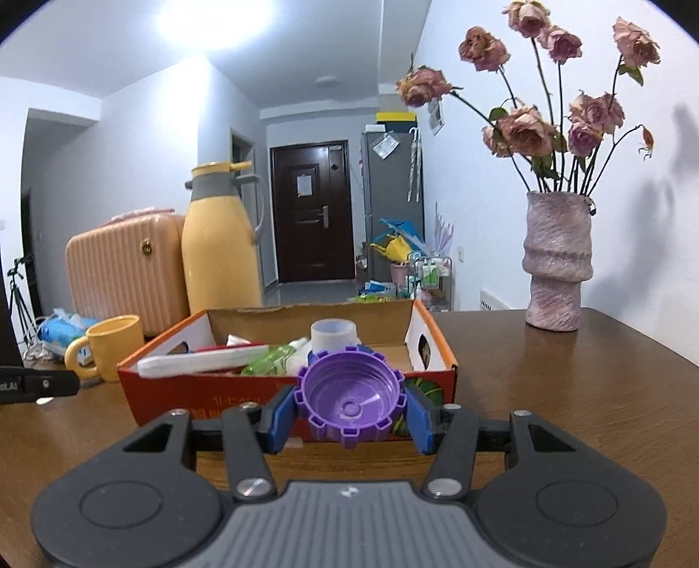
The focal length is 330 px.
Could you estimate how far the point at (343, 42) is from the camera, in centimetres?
About 232.8 cm
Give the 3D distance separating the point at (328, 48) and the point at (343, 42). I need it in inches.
About 7.5 in
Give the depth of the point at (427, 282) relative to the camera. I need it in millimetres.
About 1970 mm
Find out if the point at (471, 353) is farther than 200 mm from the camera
Yes
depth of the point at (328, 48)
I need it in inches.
About 95.9 in
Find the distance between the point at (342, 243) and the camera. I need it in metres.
About 4.708 m
